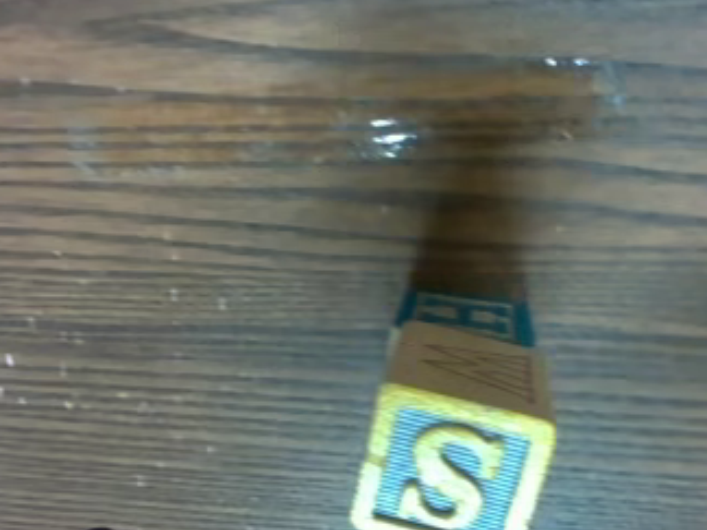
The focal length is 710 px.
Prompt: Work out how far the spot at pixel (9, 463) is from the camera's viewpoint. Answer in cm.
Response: The spot at pixel (9, 463) sits about 21.0 cm away.

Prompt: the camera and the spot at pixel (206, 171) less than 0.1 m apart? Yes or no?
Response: No

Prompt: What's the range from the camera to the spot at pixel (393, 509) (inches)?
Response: I'd estimate 4.7 in.

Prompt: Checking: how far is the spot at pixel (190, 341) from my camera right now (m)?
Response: It's about 0.188 m away.

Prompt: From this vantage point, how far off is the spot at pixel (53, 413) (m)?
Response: Its depth is about 0.202 m.

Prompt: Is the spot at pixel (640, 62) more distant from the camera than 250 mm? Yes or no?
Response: No

